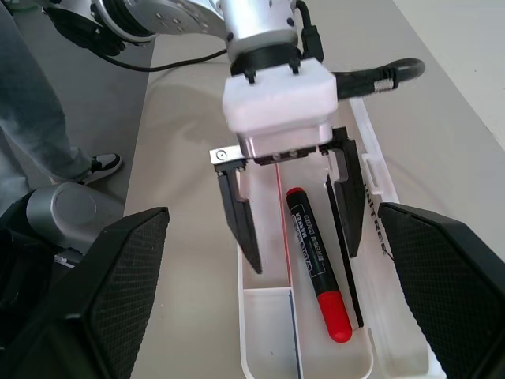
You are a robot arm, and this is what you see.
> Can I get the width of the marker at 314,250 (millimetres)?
Around 18 millimetres.
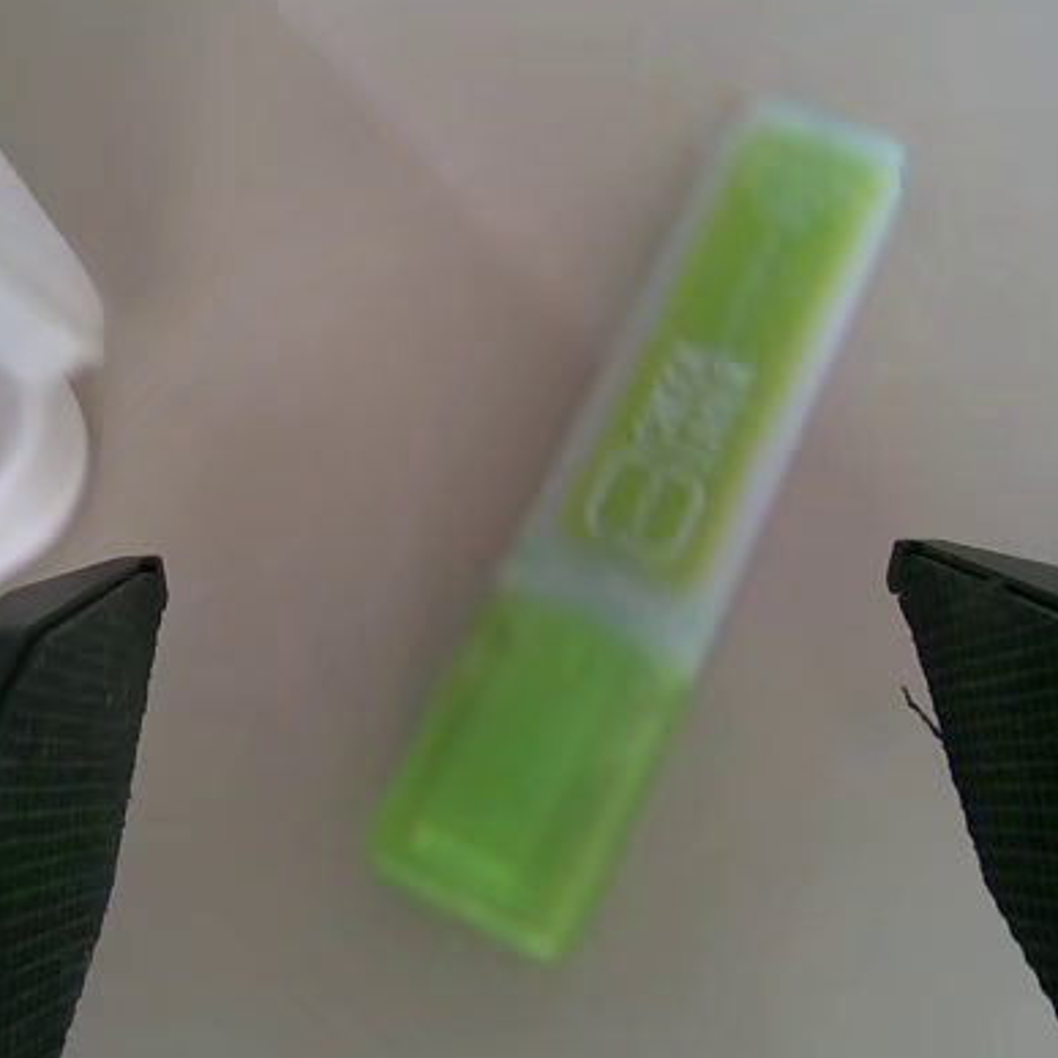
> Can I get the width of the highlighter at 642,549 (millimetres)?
Around 30 millimetres.
